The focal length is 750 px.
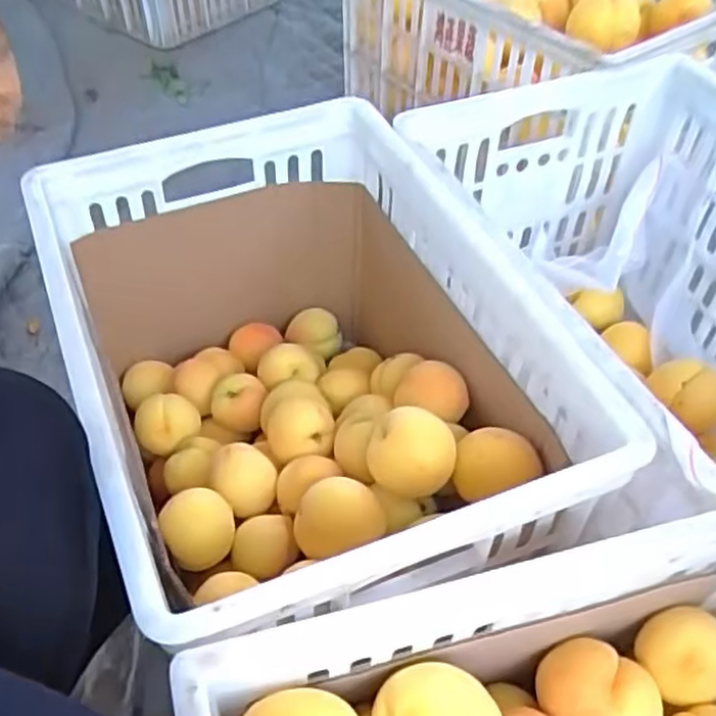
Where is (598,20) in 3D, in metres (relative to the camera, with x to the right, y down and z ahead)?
(0.305, -0.424, 1.042)

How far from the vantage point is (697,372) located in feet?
2.60

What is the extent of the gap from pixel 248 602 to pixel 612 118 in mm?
720

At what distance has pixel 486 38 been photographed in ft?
3.23

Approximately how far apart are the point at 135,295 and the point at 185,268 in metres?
0.07

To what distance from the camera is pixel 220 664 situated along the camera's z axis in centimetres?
38.5

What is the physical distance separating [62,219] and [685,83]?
0.67 m

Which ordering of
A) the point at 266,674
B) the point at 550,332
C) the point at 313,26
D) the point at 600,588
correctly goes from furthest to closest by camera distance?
the point at 313,26 > the point at 550,332 > the point at 600,588 > the point at 266,674

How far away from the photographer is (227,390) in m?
0.77

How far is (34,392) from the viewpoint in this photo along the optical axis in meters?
0.43

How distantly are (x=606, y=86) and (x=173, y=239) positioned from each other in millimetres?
494

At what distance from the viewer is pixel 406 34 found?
3.664 feet

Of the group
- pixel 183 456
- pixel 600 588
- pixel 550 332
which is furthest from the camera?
pixel 183 456

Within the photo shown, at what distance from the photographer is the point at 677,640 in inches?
19.76

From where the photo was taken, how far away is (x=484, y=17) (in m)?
0.97

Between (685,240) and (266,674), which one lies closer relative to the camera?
(266,674)

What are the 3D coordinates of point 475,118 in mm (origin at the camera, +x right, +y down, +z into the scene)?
(120, -243, 824)

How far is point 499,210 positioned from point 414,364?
0.963 ft

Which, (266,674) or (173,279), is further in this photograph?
(173,279)

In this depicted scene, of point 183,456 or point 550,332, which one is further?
point 183,456

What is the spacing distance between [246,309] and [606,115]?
46.1 cm

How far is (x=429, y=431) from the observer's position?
59.2 centimetres

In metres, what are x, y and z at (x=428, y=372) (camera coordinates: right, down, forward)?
(0.064, 0.016, 0.699)
